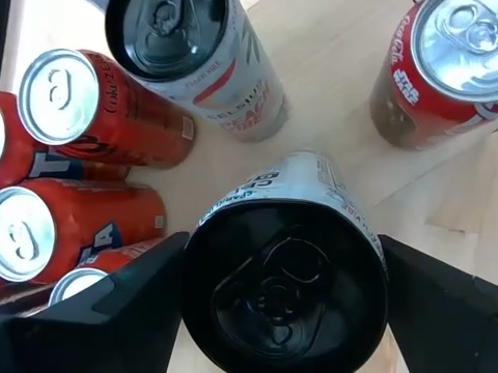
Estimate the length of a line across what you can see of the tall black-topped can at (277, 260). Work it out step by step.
True size ~ 5.2 cm
Edges: (183, 260), (384, 262)
Size in the image = sqrt((384 - 183)**2 + (262 - 260)**2) = 201 px
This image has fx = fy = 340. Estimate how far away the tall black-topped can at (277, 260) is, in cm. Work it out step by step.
Depth = focal length * true size / size in the image = 340 * 5.2 / 201 = 8.8 cm
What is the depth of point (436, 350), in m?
0.073
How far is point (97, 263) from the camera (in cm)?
18.5
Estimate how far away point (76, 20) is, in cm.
37.8
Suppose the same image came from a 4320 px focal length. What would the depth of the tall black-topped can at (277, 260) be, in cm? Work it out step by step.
Depth = focal length * true size / size in the image = 4320 * 5.2 / 201 = 111.8 cm
